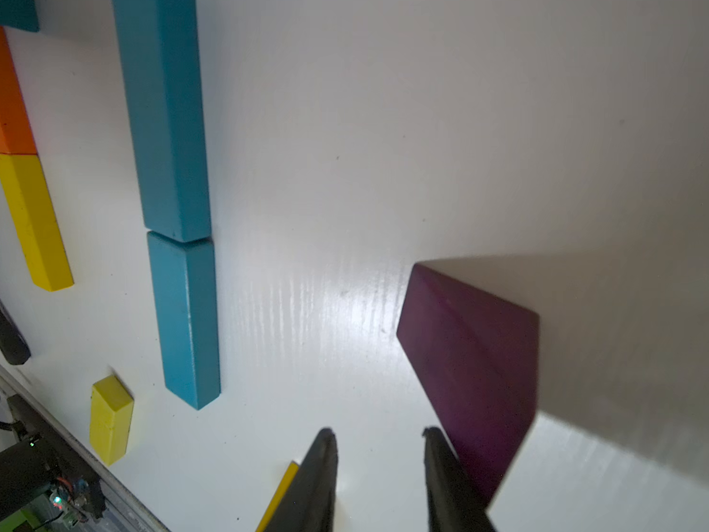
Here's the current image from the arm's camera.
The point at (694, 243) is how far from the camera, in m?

roughly 0.069 m

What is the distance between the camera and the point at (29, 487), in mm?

roughly 394 mm

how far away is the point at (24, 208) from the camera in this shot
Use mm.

roughly 220 mm

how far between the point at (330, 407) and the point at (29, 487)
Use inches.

roughly 18.6 in

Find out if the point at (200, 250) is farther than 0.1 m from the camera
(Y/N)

Y

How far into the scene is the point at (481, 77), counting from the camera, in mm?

roughly 81 mm

